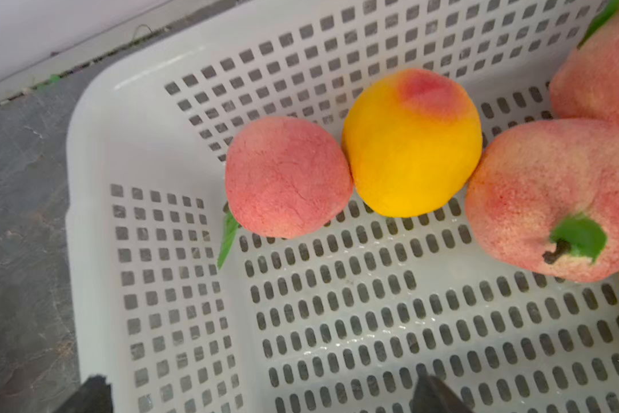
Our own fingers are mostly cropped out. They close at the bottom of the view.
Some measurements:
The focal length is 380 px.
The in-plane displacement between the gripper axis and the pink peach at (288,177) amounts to 1.3 cm right and 0.5 cm up.
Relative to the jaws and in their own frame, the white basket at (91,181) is 8.2 cm left, 0.7 cm up and 10.1 cm forward.
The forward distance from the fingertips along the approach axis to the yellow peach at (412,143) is 10.8 cm.
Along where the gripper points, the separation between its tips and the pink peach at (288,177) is 11.0 cm.
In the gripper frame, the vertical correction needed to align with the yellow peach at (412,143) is 2.3 cm up.
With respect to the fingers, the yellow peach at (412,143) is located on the right.
